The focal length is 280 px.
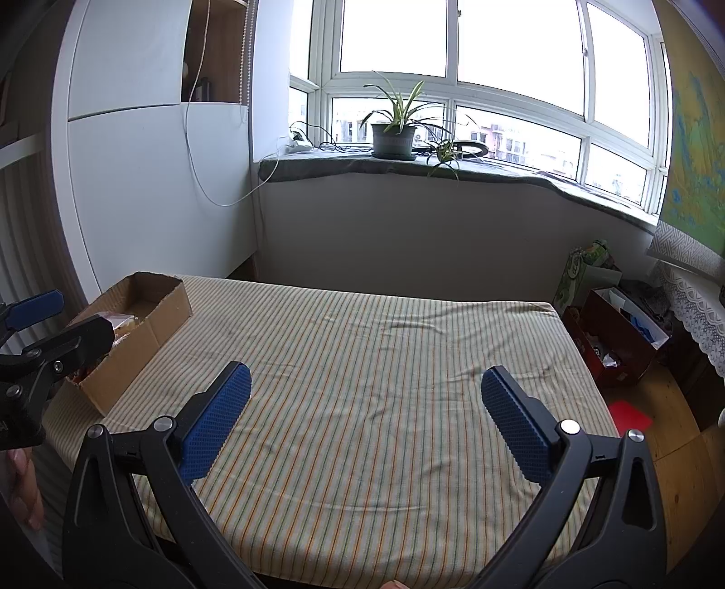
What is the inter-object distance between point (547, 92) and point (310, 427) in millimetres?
1855

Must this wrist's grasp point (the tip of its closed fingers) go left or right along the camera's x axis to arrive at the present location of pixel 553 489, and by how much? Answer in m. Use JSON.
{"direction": "right", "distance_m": 0.042}

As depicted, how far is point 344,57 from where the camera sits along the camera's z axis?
3.776 ft

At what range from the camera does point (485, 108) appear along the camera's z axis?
1.17m

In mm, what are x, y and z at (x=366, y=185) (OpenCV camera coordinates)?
(7, -294, 776)

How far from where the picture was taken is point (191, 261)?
2.008 feet

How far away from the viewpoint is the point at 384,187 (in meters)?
0.77

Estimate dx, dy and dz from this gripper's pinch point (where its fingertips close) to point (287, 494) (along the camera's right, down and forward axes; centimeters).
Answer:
(-6.9, 14.9, 6.2)

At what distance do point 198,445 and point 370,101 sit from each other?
1.62m

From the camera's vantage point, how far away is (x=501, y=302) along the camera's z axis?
1.483ft

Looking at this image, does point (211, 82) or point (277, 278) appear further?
point (277, 278)

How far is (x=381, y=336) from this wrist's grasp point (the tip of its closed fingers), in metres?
0.26

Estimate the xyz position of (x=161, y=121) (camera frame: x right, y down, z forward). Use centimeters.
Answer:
(-43.1, -35.1, 39.8)

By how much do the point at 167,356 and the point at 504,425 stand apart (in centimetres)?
41.2

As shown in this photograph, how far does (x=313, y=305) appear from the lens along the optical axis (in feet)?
1.47

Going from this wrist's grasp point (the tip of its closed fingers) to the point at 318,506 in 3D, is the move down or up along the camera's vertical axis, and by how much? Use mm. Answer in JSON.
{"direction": "down", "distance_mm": 154}

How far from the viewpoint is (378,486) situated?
204 millimetres

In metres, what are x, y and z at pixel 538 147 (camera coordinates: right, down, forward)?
(1.006, -0.797, 1.230)

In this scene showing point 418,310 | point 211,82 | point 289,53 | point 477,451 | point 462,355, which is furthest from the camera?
point 289,53

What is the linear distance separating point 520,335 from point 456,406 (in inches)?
7.10

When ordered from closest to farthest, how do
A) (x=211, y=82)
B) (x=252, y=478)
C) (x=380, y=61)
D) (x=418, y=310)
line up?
(x=252, y=478)
(x=418, y=310)
(x=211, y=82)
(x=380, y=61)

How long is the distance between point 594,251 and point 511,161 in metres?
0.88

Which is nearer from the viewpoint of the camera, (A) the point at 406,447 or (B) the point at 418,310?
(A) the point at 406,447

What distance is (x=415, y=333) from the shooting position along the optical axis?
39.6 centimetres

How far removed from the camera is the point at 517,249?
78.8 cm

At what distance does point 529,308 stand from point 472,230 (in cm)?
40.1

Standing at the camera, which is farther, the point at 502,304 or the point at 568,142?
the point at 568,142
